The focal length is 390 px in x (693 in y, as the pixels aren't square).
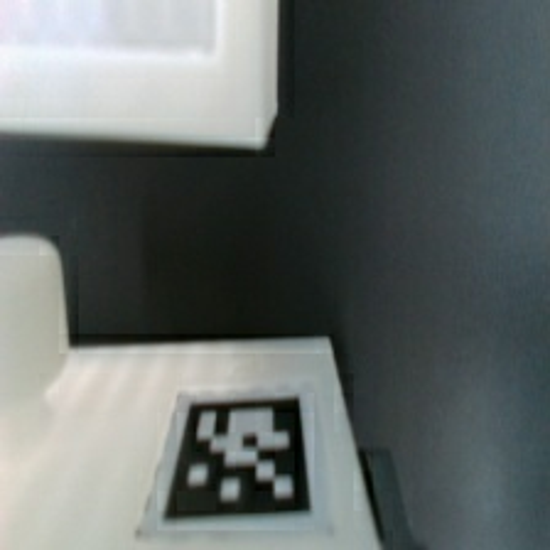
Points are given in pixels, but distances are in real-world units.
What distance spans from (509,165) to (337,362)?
0.04 metres

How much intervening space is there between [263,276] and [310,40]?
0.095 feet

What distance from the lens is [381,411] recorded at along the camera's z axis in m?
0.09

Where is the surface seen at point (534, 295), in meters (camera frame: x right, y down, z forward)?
(0.055, 0.003, 0.085)

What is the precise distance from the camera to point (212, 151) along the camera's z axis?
0.08 meters

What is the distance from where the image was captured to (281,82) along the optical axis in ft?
0.26

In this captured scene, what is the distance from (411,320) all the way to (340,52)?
36 mm

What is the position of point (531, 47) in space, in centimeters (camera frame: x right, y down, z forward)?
(5.0, -2.5, 7.7)

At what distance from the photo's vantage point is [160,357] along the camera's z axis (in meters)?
0.09

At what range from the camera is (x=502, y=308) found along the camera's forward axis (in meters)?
0.09

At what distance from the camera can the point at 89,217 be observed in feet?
0.27

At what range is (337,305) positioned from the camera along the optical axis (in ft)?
0.28

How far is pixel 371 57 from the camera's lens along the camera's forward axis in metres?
0.08

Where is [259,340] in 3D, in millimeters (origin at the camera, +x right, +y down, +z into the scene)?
(-4, 9, 87)

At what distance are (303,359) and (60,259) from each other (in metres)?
0.05

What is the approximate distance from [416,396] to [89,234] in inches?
2.94

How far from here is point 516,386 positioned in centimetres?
8.8
